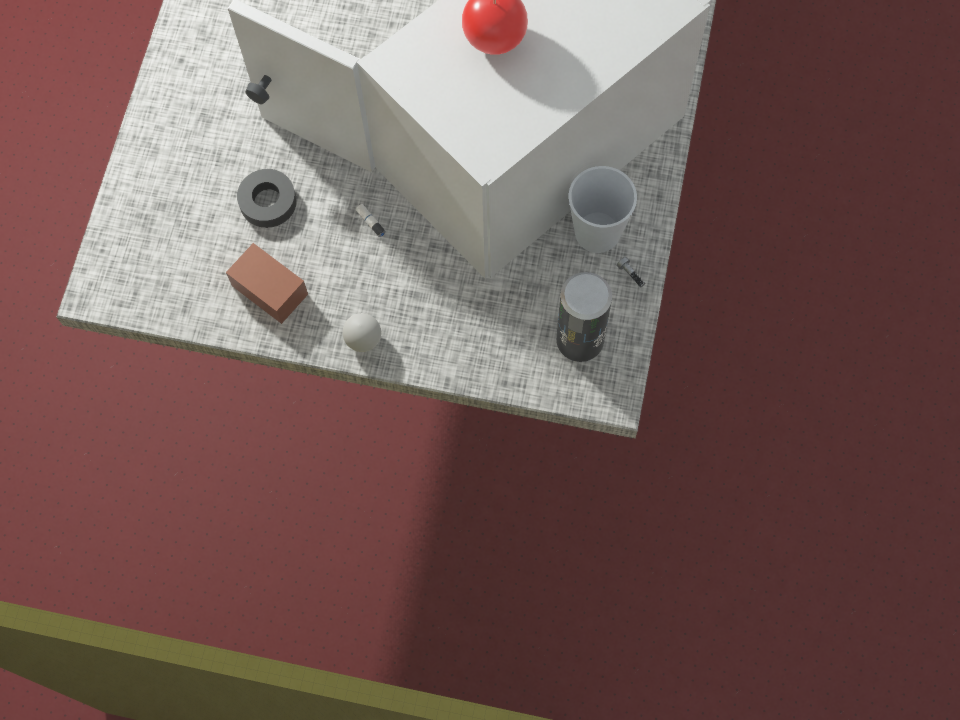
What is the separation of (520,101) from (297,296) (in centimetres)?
34.6

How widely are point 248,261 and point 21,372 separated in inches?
34.39

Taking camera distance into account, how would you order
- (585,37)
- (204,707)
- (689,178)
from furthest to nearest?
1. (689,178)
2. (204,707)
3. (585,37)

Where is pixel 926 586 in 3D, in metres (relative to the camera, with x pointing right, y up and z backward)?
(0.676, -0.343, -2.160)

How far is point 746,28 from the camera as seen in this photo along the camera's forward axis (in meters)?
2.504

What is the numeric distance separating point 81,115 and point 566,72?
1.287m

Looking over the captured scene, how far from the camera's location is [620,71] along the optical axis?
56.90 inches

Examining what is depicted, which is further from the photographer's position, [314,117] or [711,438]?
[711,438]

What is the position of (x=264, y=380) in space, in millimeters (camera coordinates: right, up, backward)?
(-346, -33, -2291)

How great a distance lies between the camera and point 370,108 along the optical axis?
152.4 centimetres

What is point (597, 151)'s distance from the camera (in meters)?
1.558

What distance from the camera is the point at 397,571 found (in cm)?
218.0

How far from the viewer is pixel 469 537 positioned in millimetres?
2197

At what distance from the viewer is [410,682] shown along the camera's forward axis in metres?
2.122

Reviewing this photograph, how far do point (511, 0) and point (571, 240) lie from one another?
32.0cm

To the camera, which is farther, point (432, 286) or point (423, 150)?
point (432, 286)

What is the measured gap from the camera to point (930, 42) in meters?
2.488
